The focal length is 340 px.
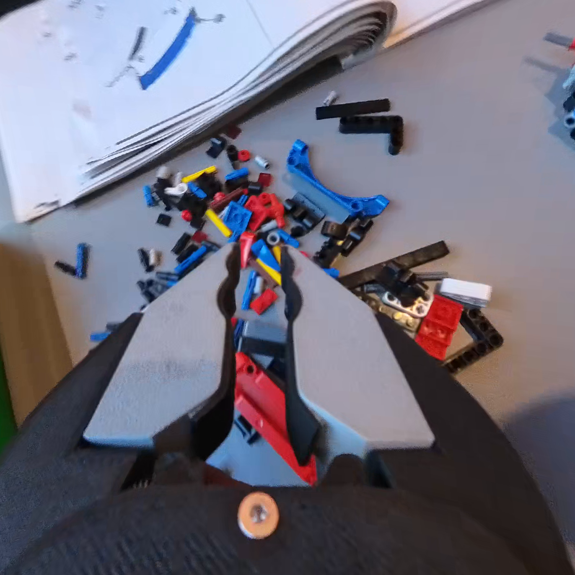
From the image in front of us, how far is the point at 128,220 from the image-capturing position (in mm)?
223

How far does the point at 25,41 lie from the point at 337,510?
0.388 meters

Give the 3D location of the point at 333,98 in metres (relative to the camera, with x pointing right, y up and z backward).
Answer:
(0.030, 0.127, -0.227)

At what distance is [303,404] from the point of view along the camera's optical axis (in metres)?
0.071

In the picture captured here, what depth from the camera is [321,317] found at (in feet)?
0.311

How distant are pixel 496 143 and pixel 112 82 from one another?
0.265m

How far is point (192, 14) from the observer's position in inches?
8.83

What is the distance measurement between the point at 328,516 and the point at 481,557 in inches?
0.81

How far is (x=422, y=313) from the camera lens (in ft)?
0.622

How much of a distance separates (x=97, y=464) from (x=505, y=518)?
6.8cm

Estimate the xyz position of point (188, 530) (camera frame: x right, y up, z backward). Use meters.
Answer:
(-0.014, -0.035, -0.048)

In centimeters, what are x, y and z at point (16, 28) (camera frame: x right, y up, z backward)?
(-23.0, 21.9, -26.3)

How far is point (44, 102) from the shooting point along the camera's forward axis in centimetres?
24.2

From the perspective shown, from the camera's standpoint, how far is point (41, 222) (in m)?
0.227

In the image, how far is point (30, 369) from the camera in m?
0.205

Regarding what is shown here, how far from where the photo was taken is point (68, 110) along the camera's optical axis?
0.772 ft

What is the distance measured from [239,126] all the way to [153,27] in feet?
0.330
